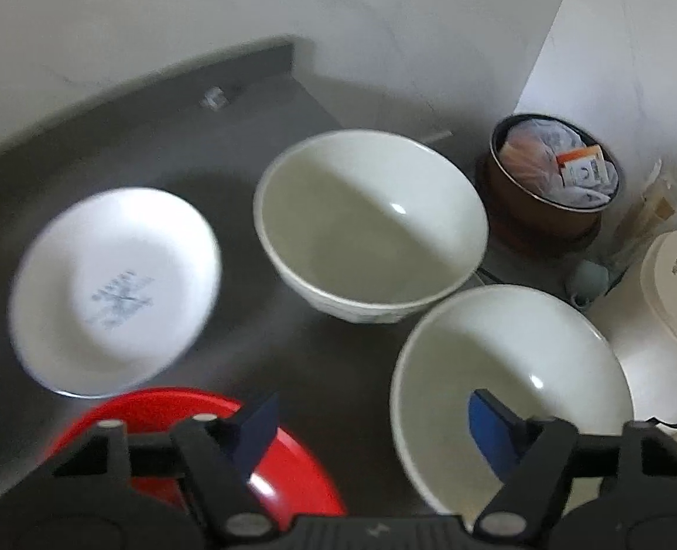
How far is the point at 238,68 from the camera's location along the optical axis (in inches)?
17.85

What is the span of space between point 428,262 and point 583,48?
670mm

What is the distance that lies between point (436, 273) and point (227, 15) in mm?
357

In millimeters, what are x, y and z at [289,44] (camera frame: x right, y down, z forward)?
(-63, -276, 466)

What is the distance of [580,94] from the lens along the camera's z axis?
715 millimetres

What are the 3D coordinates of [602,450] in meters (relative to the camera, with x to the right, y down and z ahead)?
(0.059, 0.040, 0.079)

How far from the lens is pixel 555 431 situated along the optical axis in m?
0.085

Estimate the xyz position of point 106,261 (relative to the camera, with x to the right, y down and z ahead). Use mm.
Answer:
(-195, -13, 326)

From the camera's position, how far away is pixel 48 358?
264 mm

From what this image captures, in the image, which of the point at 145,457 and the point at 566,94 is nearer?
the point at 145,457

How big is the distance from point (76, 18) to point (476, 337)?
0.451m

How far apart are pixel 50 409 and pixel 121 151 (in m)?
0.270

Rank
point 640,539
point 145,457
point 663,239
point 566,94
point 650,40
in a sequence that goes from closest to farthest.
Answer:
point 640,539
point 145,457
point 663,239
point 650,40
point 566,94

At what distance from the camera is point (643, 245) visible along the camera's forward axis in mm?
603

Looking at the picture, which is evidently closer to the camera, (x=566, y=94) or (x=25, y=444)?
(x=25, y=444)

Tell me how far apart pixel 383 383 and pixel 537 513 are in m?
0.243

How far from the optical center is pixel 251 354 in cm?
30.1

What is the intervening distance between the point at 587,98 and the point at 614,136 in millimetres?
95

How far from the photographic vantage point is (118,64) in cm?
37.4

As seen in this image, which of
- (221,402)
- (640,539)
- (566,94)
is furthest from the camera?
(566,94)

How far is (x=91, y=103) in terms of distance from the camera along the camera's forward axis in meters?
0.379

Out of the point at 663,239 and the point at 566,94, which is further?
the point at 566,94

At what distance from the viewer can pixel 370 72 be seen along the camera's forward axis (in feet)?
1.941
